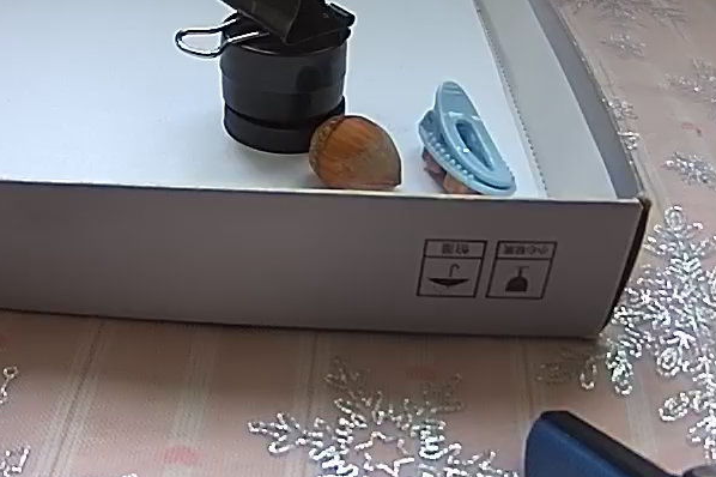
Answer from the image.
**Question:** Moving a pointer leftward across the image, is the black cylinder at (x=277, y=94) reached after the light blue clip at (x=456, y=138)?
**Answer:** yes

**Question:** To have a horizontal scan of the image reach the black cylinder at (x=277, y=94) before the light blue clip at (x=456, y=138), should it begin at the right or left edge?
**Answer:** left

